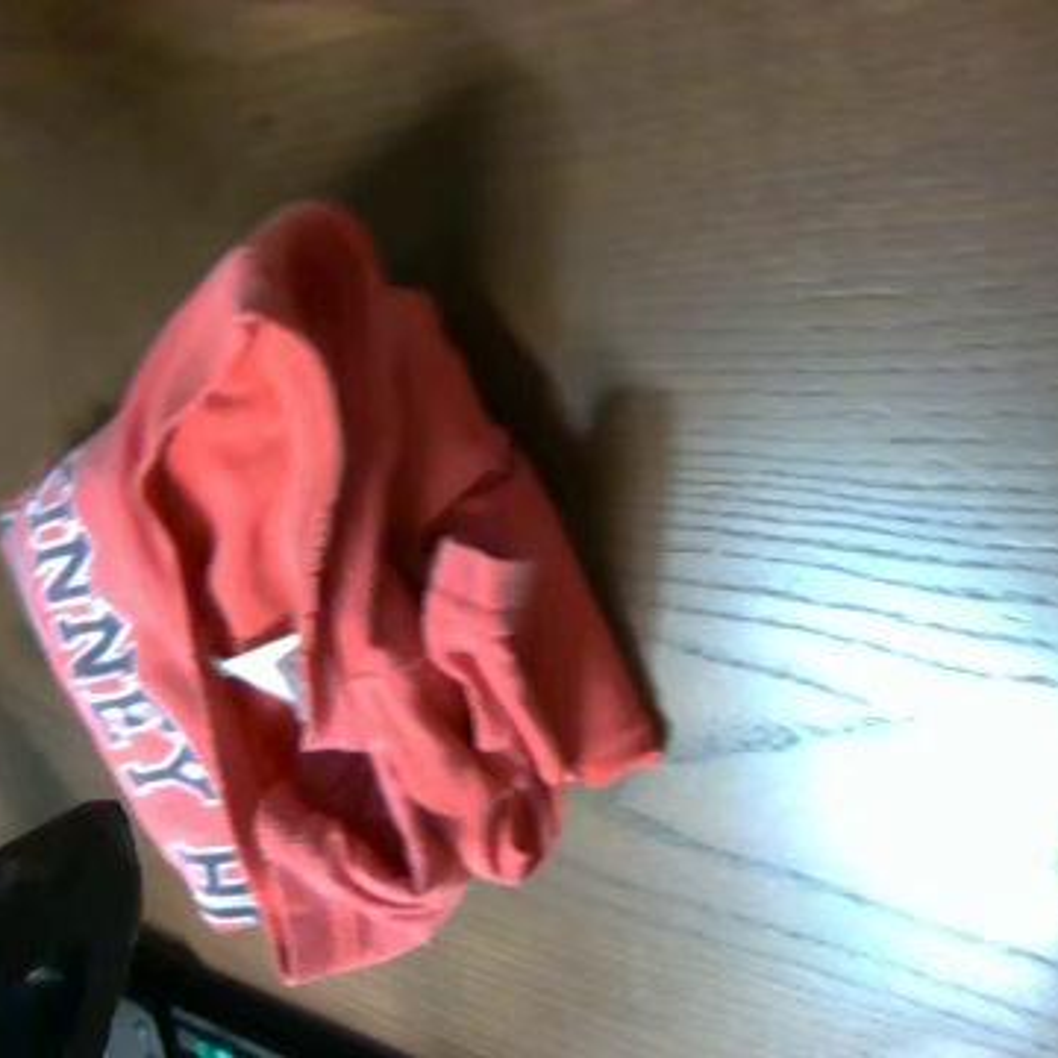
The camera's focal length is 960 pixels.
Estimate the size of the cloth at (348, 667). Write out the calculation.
Physical size ~ 15.9 cm
Opposite edges: (155, 344), (474, 876)
Size in pixels = sqrt((474 - 155)**2 + (876 - 344)**2) = 620 px
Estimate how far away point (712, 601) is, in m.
0.257
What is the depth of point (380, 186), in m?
0.267
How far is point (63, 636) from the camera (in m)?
0.310
